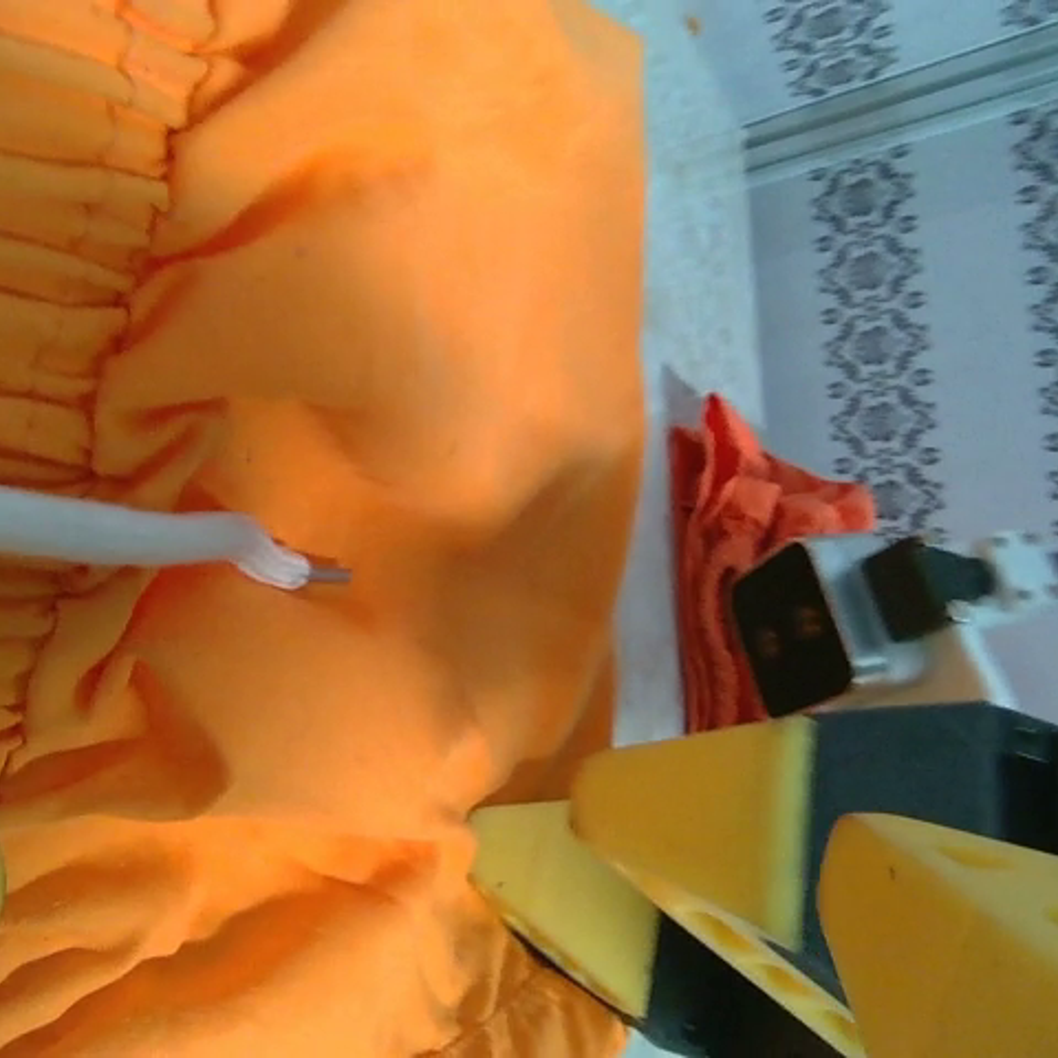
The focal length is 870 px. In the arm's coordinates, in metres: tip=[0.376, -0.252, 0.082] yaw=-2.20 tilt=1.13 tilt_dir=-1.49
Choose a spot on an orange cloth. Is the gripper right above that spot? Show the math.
Orange cloth: pixel (289, 263)
Where the gripper would land: (63, 811)
Error right in the picture ≈ 0.026 m
Error up in the picture ≈ 0.092 m
Picture right, in the arm's axes = (cos(yaw), sin(yaw)) = (cos(-2.20), sin(-2.20)) = (-0.589, -0.808)
Picture up, in the arm's axes = (-sin(yaw), cos(yaw)) = (0.808, -0.589)
Move = error right × picture right + error up × picture up = 0.026 × (-0.589, -0.808) + 0.092 × (0.808, -0.589) = (0.059, -0.075) m
New position = tip + move = (0.376, -0.252) + (0.059, -0.075) = (0.435, -0.327) m
Distance to move = √(0.059² + (-0.075)²) = 0.095 m
Lined up (within 0.02 m)? 0.095 ≥ 0.02, so no
